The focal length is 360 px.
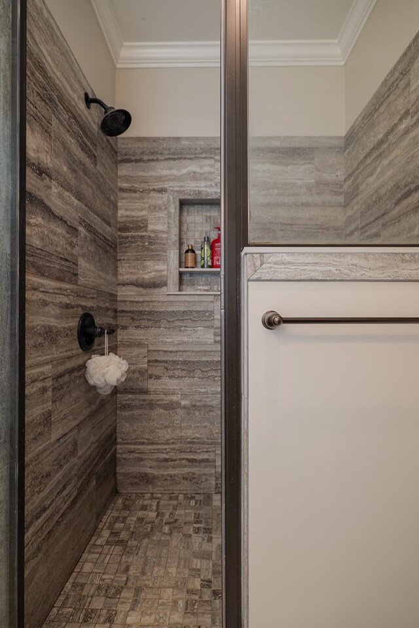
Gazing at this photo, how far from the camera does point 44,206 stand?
1321 millimetres

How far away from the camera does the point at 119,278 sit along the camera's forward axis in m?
2.26

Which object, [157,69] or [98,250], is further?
[157,69]

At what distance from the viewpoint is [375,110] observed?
98cm

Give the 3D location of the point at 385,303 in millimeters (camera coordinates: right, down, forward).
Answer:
(442, -25, 908)

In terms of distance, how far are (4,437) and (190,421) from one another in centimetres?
140

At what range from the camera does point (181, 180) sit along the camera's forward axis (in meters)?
2.24

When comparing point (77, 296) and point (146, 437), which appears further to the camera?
point (146, 437)

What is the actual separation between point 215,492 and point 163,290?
1290 millimetres

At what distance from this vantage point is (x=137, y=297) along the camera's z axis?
226cm

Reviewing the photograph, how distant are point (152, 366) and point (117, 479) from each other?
0.73 m

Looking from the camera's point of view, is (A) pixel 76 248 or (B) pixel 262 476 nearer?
(B) pixel 262 476

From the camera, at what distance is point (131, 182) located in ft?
7.38

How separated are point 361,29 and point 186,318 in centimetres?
161

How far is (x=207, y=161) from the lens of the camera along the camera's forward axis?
2.23 m

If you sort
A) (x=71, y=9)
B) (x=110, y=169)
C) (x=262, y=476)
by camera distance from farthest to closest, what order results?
(x=110, y=169), (x=71, y=9), (x=262, y=476)

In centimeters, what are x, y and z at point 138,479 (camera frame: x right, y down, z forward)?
(-44, 102, 224)

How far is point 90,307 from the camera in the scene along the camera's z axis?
179 centimetres

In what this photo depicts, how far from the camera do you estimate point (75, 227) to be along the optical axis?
1.60 meters

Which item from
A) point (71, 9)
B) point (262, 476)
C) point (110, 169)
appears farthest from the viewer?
point (110, 169)

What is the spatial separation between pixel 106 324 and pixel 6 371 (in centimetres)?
106

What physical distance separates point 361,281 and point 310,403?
1.09 ft

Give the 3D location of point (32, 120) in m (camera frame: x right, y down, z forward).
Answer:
(-0.61, -0.67, 1.25)
